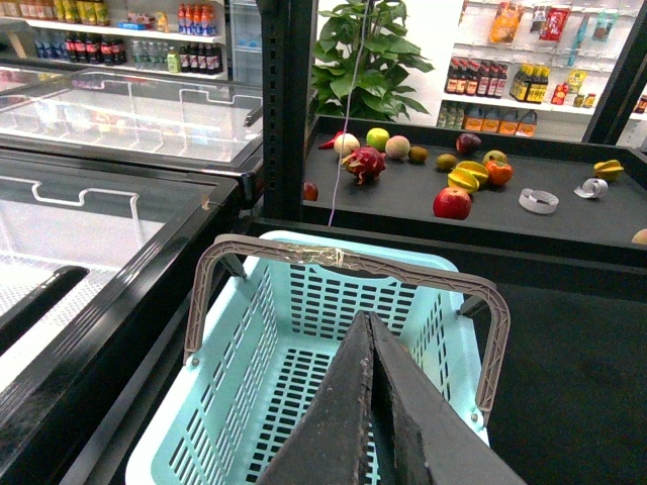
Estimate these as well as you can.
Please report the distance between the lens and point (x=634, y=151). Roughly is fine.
1.46 m.
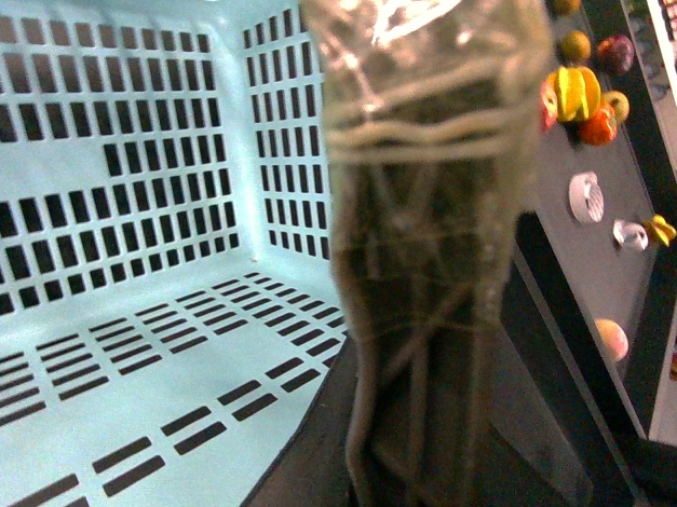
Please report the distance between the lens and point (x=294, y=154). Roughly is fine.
0.31 m.
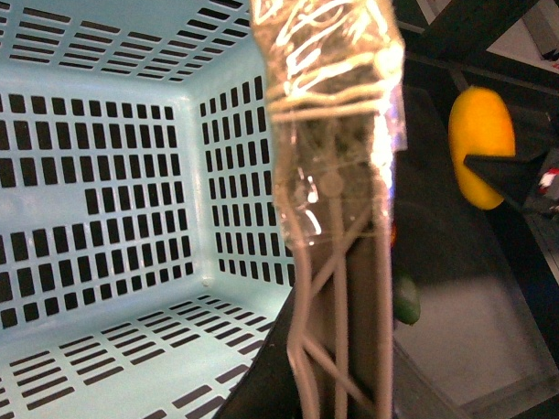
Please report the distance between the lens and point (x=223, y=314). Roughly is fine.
0.30 m.
